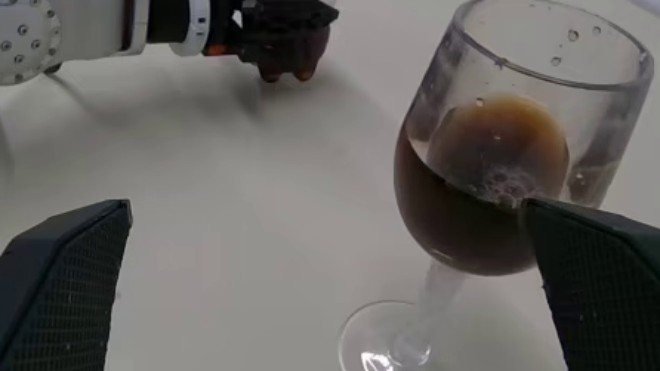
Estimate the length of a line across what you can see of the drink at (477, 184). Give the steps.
Actual size ≈ 5.4 cm
Endpoints: (395, 184), (561, 184)
Size in the image = 561 − 395 = 166 px
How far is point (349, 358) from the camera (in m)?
0.28
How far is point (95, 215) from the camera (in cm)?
8.9
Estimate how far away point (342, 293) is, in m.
0.31
